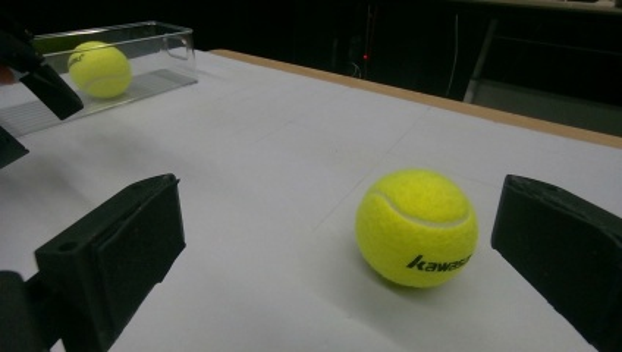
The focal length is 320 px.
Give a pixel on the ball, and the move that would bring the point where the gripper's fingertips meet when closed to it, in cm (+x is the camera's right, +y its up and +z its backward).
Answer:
(417, 226), offset (4.2, -1.8, -3.9)

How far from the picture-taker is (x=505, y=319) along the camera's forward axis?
173 mm

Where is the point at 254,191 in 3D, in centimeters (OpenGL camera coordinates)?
(-4.6, -1.3, -26.0)

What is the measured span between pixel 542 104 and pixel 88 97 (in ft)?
5.047

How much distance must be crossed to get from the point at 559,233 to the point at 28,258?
0.877 feet

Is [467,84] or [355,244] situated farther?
[467,84]

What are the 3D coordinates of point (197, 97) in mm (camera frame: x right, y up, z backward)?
(-151, 105, -425)

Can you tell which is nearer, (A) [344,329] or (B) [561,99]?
(A) [344,329]

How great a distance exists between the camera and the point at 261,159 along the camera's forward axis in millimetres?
300

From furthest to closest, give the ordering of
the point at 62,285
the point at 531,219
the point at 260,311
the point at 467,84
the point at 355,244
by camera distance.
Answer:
1. the point at 467,84
2. the point at 355,244
3. the point at 260,311
4. the point at 531,219
5. the point at 62,285

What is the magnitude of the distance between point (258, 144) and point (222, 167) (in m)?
0.052

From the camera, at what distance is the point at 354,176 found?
28.1cm

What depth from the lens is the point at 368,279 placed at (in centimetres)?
19.2

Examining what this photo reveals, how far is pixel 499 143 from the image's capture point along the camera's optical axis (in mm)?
340

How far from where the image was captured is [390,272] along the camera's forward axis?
0.165 meters

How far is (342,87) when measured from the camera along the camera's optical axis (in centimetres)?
47.0

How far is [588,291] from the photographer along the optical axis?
0.066 metres

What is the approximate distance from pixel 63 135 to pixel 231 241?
0.248 m
